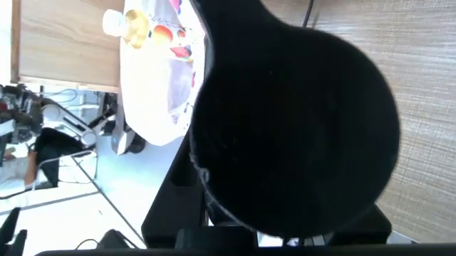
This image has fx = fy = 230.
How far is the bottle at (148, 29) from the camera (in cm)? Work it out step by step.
True size: about 5.2 cm
Endpoints: (144, 47), (152, 18)
Size in the image = sqrt((152 - 144)^2 + (47 - 18)^2) = 30 px
Distance from the camera = focal length * true size / size in the image = 230 * 5.2 / 30 = 39.9 cm
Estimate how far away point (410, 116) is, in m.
0.27
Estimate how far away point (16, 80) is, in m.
0.60
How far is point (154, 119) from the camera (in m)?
0.52
